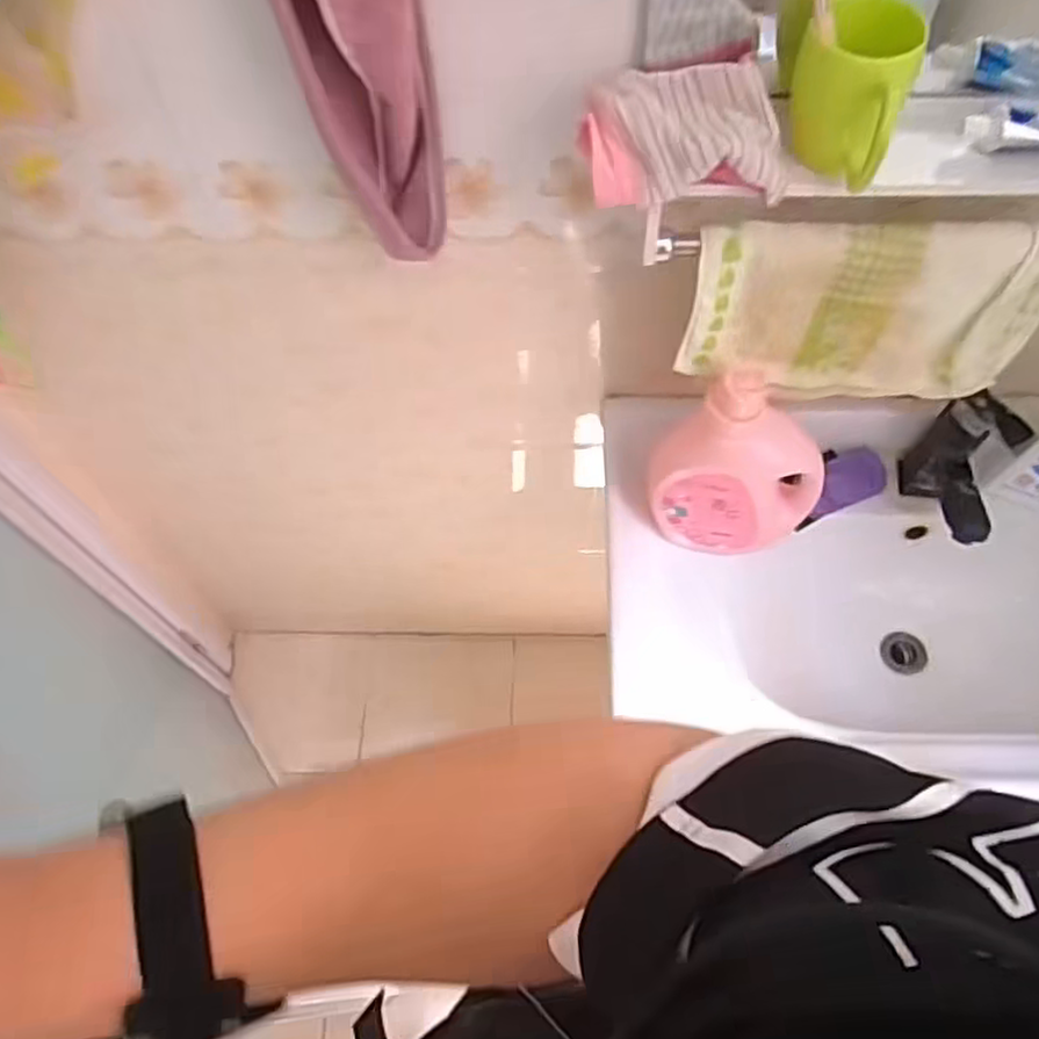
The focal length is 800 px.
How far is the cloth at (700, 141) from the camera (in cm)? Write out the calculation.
Opposite edges: (589, 113), (775, 113)
Physical span ≈ 14.2 cm
Span in the image = 775 - 589 = 186 px
Depth = focal length * physical span / span in the image = 800 * 14.2 / 186 = 61.1 cm
